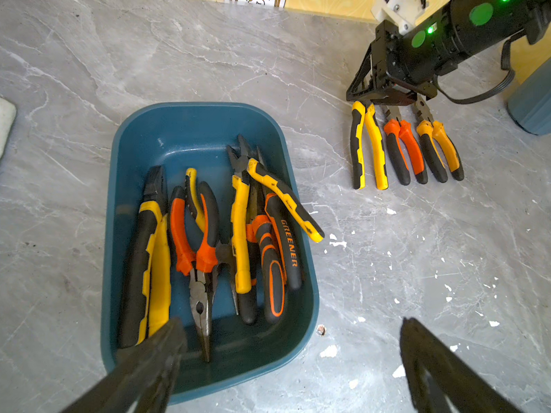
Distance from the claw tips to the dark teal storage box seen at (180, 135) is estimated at 0.24 m.
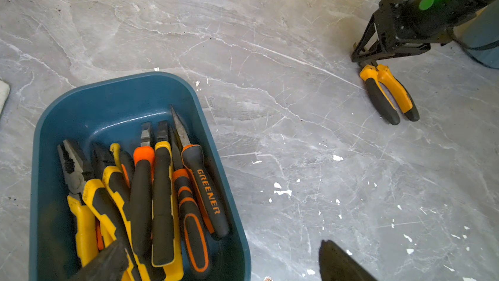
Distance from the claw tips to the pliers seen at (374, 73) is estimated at 0.38 m.
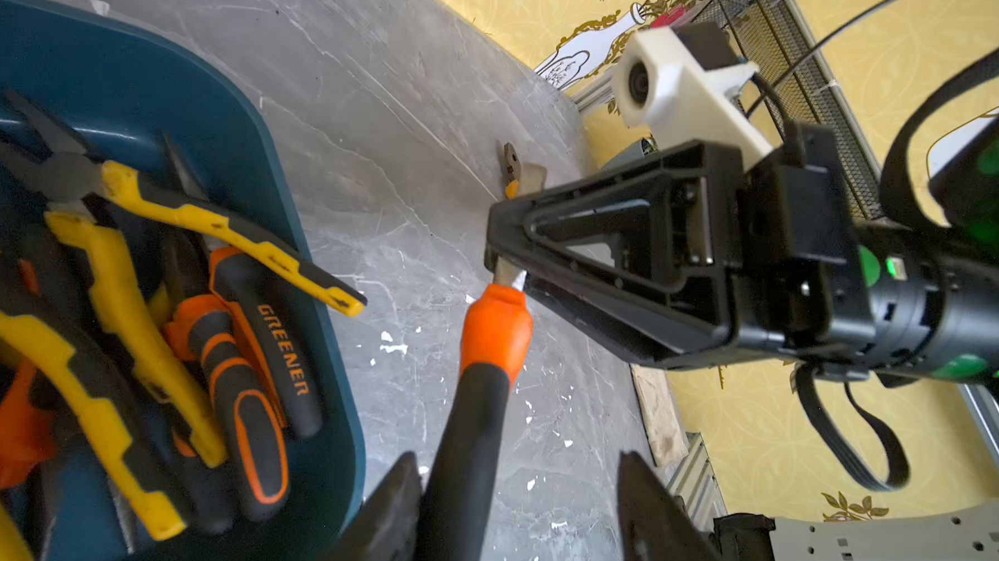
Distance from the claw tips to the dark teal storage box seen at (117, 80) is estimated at 0.25 m.
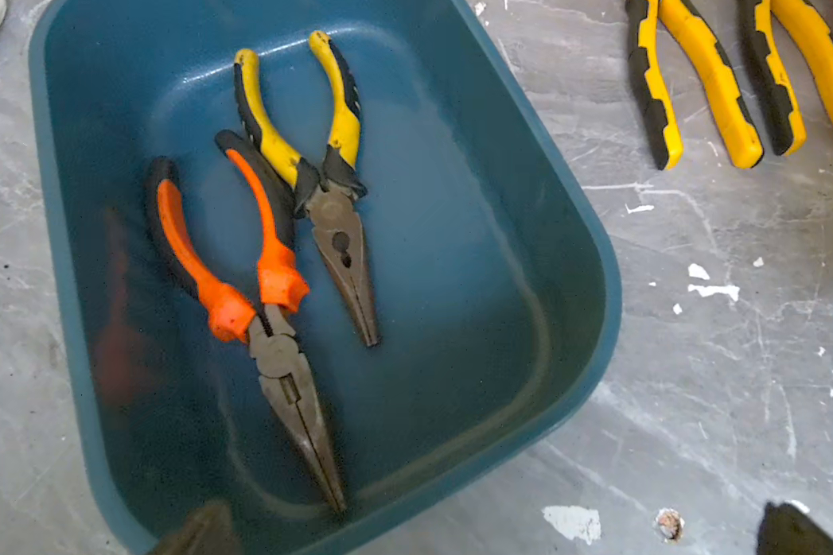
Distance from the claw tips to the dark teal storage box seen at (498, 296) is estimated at 0.14 m.
